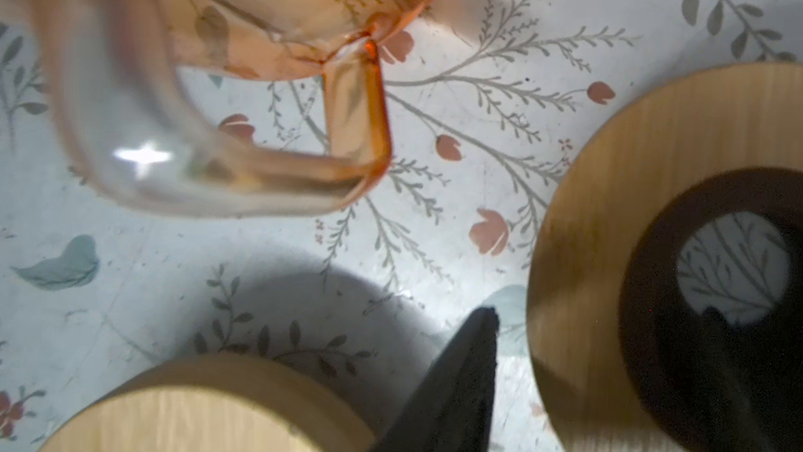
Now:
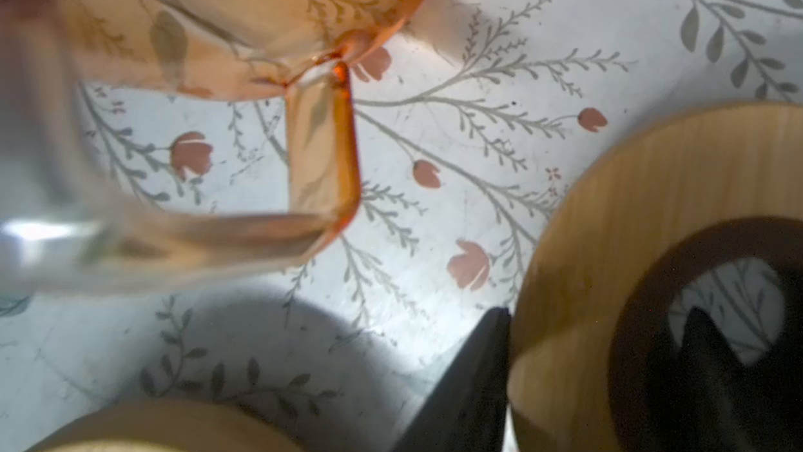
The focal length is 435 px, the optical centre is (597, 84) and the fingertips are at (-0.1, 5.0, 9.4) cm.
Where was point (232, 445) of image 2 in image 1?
[281, 392]
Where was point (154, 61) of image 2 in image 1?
[201, 44]
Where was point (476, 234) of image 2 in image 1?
[495, 203]
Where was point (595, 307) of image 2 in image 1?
[604, 258]
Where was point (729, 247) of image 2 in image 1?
[727, 197]
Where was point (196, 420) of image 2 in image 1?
[249, 370]
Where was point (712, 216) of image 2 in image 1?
[708, 170]
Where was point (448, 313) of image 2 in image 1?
[471, 277]
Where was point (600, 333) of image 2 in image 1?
[610, 283]
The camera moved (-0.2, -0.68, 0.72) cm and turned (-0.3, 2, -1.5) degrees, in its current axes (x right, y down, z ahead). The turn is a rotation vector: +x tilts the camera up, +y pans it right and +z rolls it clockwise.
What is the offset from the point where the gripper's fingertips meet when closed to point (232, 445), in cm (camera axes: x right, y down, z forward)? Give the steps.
Match in image 1: (281, 392)
Lens distortion: small
Without the rotation = (281, 392) rotated by (0.3, -2, 1.5) degrees = (250, 388)
Shift in y = 388 - 445 = -57 px
Pixels from centre = 388 - 84 = 304 px
Depth = (focal length * move down - pixels from centre * move ahead) / shift = (435 * (-0.68) - 304 * 0.72) / (-57) = (-295.8 - 218.88) / (-57) = -514.68 / (-57) = 9.0 cm
Right of the camera ≈ -7.6 cm
Down from the camera ≈ 7.1 cm
From the fingertips = (right, down, depth) - fingertips = (-7.6, 7.1, 9.0) - (-0.1, 5.0, 9.4) = (-7.5, 2.1, -0.4) cm
If I closed now, would that point be between the fingertips? no
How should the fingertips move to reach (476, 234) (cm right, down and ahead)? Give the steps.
Match in image 1: (495, 203)
Lens distortion: small
Without the rotation = (495, 203) rotated by (0.3, -2, 1.5) degrees = (476, 199)
Shift in y = 199 - 234 = -35 px
Pixels from centre = 199 - 84 = 115 px
Depth = (focal length * move down - pixels from centre * move ahead) / shift = (435 * (-0.68) - 115 * 0.72) / (-35) = (-295.8 - 82.8) / (-35) = -378.6 / (-35) = 10.8 cm
Right of the camera ≈ -3.0 cm
Down from the camera ≈ 3.5 cm
From the fingertips = (right, down, depth) - fingertips = (-3.0, 3.5, 10.8) - (-0.1, 5.0, 9.4) = (-2.9, -1.5, 1.4) cm
If I closed now, would that point be between the fingertips? no
